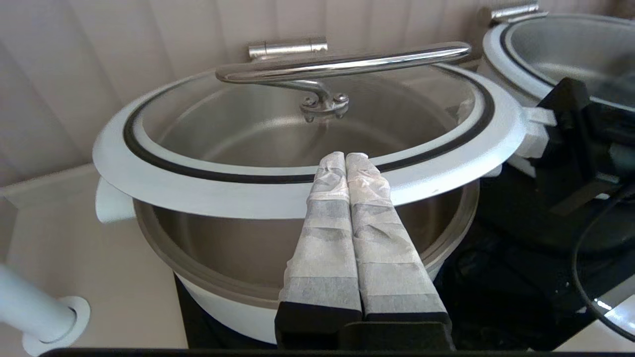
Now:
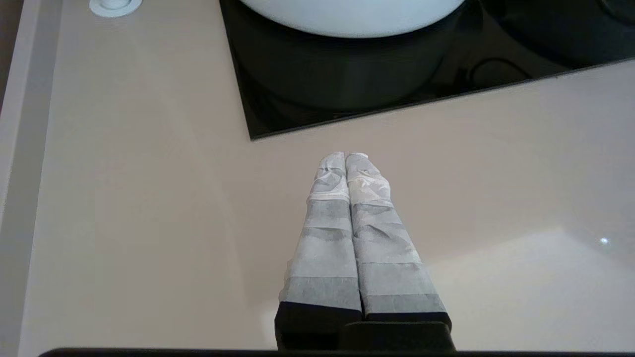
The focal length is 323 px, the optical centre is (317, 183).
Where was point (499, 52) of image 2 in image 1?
[490, 315]
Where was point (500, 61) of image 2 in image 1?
[495, 329]
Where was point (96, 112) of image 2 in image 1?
out of view
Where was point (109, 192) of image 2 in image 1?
out of view
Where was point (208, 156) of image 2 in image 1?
out of view
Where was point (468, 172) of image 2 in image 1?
out of view
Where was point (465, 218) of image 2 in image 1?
out of view
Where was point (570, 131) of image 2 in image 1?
out of view
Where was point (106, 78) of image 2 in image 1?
out of view
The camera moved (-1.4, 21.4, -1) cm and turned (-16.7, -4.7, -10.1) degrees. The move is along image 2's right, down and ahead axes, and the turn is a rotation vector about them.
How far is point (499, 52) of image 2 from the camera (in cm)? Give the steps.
Same point in image 1: (490, 315)
Lens distortion: small
Corrected for the turn = (490, 315) rotated by (16.7, 4.7, 10.1) degrees = (492, 247)
Shift in y = 247 - 52 = 195 px
Pixels from centre = 247 - 183 = 64 px
Depth = (focal length * move down - pixels from centre * move ahead) / shift = (323 * 21.4 - 64 * (-1)) / 195 = (6912.2 - (-64)) / 195 = 6976.2 / 195 = 35.8 cm
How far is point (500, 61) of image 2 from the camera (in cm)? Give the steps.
Same point in image 1: (495, 329)
Lens distortion: small
Corrected for the turn = (495, 329) rotated by (16.7, 4.7, 10.1) degrees = (492, 259)
Shift in y = 259 - 61 = 198 px
Pixels from centre = 259 - 183 = 76 px
Depth = (focal length * move down - pixels from centre * move ahead) / shift = (323 * 21.4 - 76 * (-1)) / 198 = (6912.2 - (-76)) / 198 = 6988.2 / 198 = 35.3 cm
